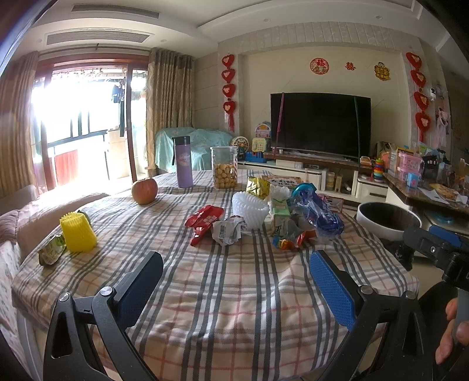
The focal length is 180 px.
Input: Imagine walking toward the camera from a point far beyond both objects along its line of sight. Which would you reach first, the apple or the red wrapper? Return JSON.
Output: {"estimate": "the apple"}
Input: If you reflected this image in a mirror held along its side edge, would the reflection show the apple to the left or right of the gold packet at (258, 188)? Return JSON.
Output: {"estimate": "right"}
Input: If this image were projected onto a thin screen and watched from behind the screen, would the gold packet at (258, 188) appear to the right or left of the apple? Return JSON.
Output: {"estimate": "left"}
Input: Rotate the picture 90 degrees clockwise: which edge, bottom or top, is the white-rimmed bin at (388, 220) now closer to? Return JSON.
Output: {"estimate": "bottom"}
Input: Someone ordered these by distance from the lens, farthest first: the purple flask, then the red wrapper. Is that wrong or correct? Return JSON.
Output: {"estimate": "correct"}
